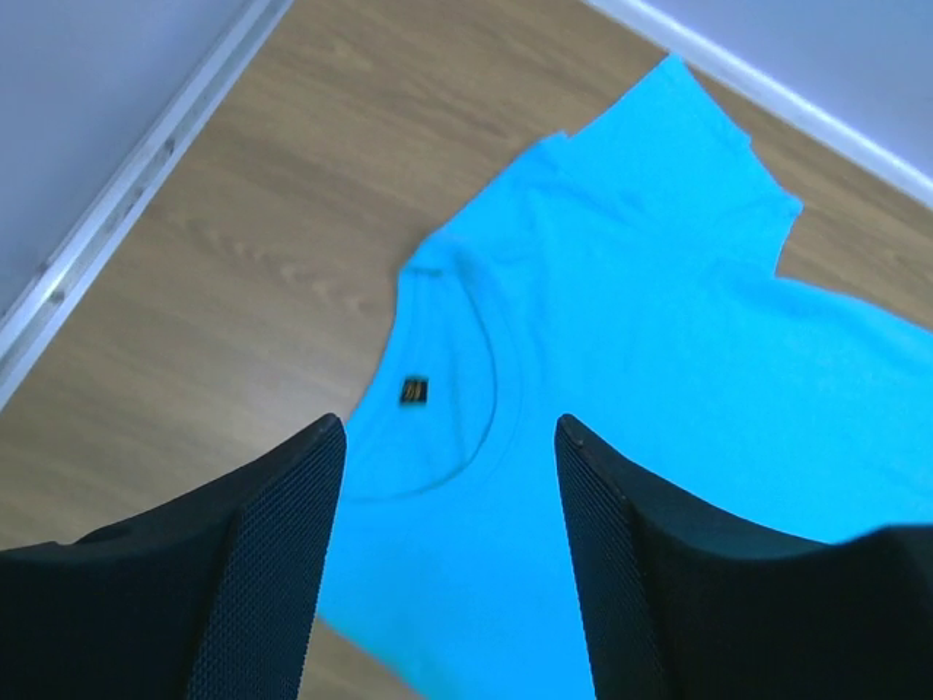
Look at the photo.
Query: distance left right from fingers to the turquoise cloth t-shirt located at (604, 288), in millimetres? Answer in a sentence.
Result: The sideways correction needed to align the end effector with the turquoise cloth t-shirt located at (604, 288) is 101 millimetres to the right.
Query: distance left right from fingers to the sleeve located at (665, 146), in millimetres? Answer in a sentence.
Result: The sideways correction needed to align the end effector with the sleeve located at (665, 146) is 159 millimetres to the right.
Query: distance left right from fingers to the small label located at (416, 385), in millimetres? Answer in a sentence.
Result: The sideways correction needed to align the end effector with the small label located at (416, 385) is 28 millimetres to the left.
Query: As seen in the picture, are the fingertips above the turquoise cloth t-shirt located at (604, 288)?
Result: No.
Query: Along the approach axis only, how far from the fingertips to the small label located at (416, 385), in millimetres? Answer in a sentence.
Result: In the pointing direction, the distance still to close between the jaws and the small label located at (416, 385) is 136 millimetres.
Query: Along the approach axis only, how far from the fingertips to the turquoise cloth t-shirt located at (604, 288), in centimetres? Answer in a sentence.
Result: The fingertips would draw even with the turquoise cloth t-shirt located at (604, 288) after a forward move of 21.5 centimetres.
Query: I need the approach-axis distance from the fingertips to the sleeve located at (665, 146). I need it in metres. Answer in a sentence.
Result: Only counting the approach direction, the sleeve located at (665, 146) is forward of the fingertip plane by 0.328 metres.
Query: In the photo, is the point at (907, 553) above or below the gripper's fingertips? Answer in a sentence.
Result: The point at (907, 553) appears below the gripper's fingertips in the photo.
